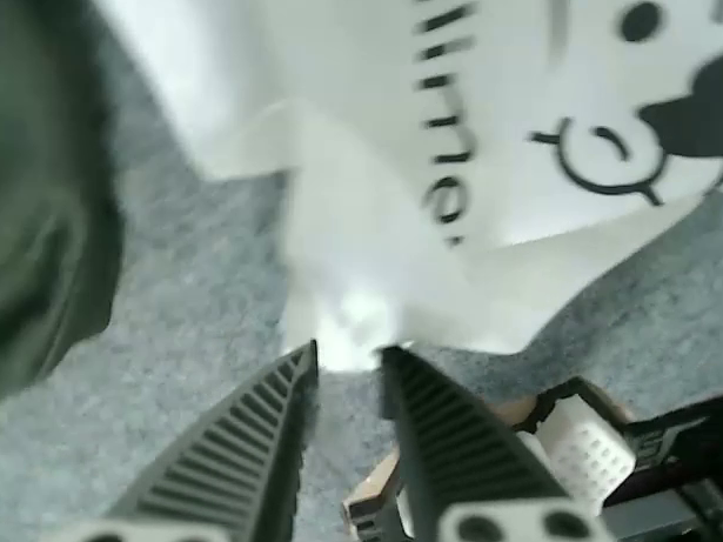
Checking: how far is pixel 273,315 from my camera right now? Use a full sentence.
Seen from the camera, pixel 273,315 lies at a depth of 0.173 m.

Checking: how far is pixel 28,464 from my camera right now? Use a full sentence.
Seen from the camera, pixel 28,464 lies at a depth of 0.195 m.

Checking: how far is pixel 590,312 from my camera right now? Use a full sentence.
Seen from the camera, pixel 590,312 lies at a depth of 0.197 m.

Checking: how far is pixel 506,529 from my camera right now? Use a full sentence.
Seen from the camera, pixel 506,529 lies at a depth of 0.073 m.

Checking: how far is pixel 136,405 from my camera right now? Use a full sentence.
Seen from the camera, pixel 136,405 lies at a depth of 0.187 m.

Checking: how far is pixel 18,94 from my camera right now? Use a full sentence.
Seen from the camera, pixel 18,94 lies at a depth of 0.102 m.

